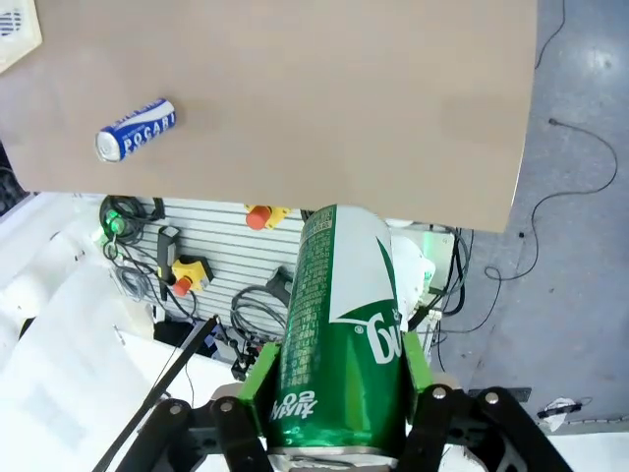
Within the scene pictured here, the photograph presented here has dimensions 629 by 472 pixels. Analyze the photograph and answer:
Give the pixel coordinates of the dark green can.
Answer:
(338, 324)

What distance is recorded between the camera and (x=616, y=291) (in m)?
1.318

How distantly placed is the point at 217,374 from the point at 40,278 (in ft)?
1.912

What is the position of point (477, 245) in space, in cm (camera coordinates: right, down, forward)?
(69.4, -0.2, 146.4)

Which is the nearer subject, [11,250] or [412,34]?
[412,34]

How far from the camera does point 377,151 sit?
1.404 ft

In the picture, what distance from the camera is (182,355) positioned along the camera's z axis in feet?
2.403

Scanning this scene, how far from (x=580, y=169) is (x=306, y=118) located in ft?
4.027

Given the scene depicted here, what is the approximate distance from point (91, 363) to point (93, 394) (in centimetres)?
22.8

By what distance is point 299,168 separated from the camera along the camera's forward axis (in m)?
0.478

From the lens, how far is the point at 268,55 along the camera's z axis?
38.7 cm

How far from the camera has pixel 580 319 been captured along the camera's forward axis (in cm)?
148.9

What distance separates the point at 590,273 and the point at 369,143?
1.530m

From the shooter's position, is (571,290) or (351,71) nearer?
(351,71)

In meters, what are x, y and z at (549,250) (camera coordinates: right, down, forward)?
(1.017, 0.020, 1.347)

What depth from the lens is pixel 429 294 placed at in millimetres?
666

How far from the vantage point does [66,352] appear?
1.658 meters

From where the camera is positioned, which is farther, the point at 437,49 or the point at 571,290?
the point at 571,290
